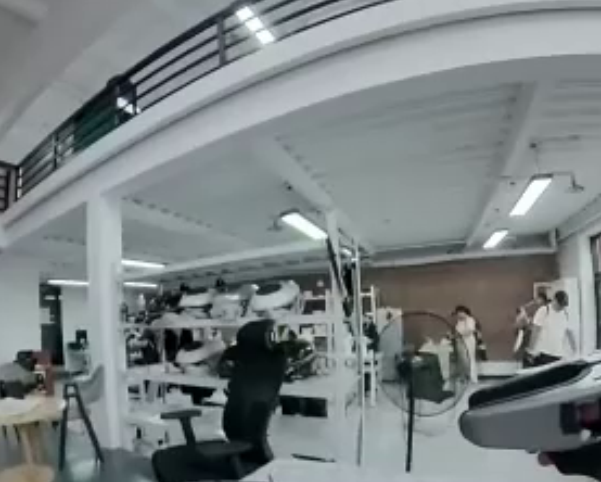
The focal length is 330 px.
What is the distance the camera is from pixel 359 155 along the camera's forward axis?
3226 millimetres

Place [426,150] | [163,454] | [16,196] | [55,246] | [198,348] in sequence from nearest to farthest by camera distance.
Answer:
[163,454] → [198,348] → [426,150] → [16,196] → [55,246]

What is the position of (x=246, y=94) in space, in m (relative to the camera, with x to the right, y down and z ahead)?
(-0.324, -0.979, 2.152)

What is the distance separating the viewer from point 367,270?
21.434 feet

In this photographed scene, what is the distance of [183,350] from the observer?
2.353m

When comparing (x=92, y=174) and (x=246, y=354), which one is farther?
(x=92, y=174)

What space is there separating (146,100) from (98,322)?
227.6 centimetres

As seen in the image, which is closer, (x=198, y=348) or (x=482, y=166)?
(x=198, y=348)

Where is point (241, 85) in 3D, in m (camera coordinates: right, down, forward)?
(-0.344, -1.026, 2.116)

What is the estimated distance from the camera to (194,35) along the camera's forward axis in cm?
271.7

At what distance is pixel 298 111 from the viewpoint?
6.646 ft

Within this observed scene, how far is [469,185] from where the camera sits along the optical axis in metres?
3.990

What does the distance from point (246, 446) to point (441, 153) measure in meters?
3.091

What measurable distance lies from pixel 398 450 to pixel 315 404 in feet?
4.613

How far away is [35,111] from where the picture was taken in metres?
4.654

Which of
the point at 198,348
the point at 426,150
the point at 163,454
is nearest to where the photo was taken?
the point at 163,454

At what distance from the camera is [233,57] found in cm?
260.9

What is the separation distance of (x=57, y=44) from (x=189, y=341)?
488.0 cm

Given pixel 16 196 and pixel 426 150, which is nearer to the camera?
pixel 426 150

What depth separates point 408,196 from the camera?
428.0cm

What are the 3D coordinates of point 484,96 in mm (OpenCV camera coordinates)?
(1372, -1092, 2381)

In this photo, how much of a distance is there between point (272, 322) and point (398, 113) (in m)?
1.944

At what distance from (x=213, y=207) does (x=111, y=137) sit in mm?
1773
